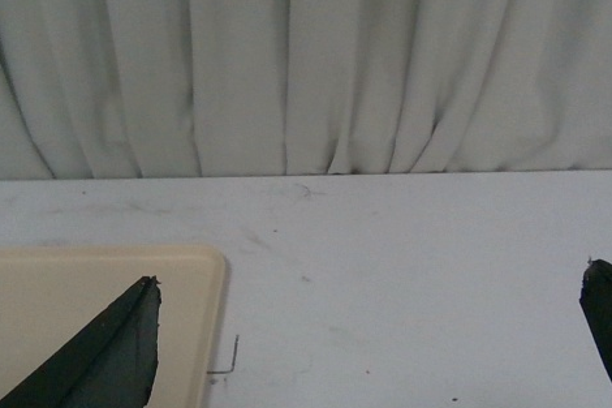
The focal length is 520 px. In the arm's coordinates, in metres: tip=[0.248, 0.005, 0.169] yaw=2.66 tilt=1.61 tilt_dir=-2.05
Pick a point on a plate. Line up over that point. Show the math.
Plate: at (21, 326)
Going straight down, the gripper lands: below the image
Error right in the image ≈ -0.251 m
Error up in the image ≈ 0.233 m
Image right, in the arm's axes = (cos(yaw), sin(yaw)) = (cos(2.66), sin(2.66)) = (-0.886, 0.463)
Image up, in the arm's axes = (-sin(yaw), cos(yaw)) = (-0.463, -0.886)
Move = error right * image right + error up * image up = -0.251 * (-0.886, 0.463) + 0.233 * (-0.463, -0.886) = (0.115, -0.323) m
New position = tip + move = (0.248, 0.005) + (0.115, -0.323) = (0.363, -0.318) m
Length of the move = sqrt(0.115^2 + (-0.323)^2) = 0.343 m
Lined up already (within 0.02 m)? 0.343 >= 0.02, so no
